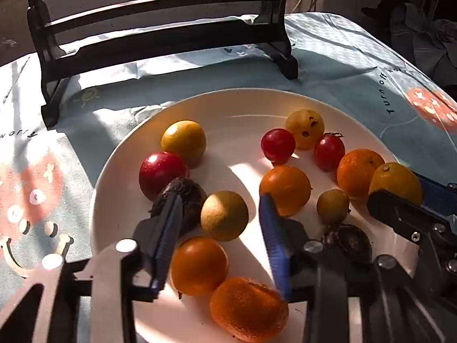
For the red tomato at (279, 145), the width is 3.1 cm.
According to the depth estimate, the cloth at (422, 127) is 25.6 cm from the camera.
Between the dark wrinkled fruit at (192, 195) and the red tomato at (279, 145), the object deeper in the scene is the red tomato.
